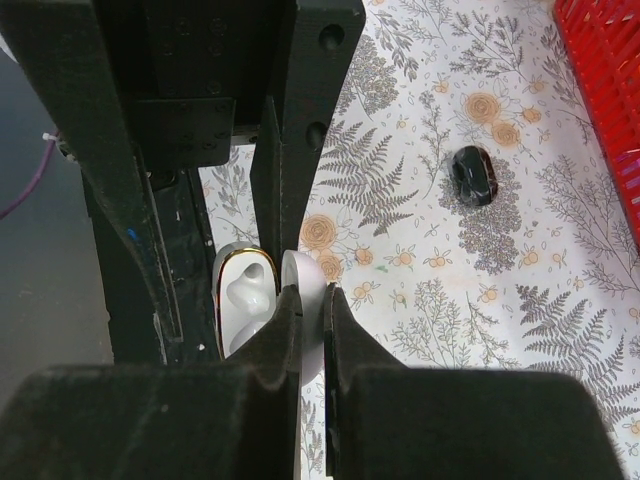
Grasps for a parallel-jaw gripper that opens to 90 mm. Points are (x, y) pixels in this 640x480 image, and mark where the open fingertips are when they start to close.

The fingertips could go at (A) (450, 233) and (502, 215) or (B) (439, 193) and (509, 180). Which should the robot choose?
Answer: B

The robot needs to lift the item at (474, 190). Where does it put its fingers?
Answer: [[445, 184], [498, 174]]

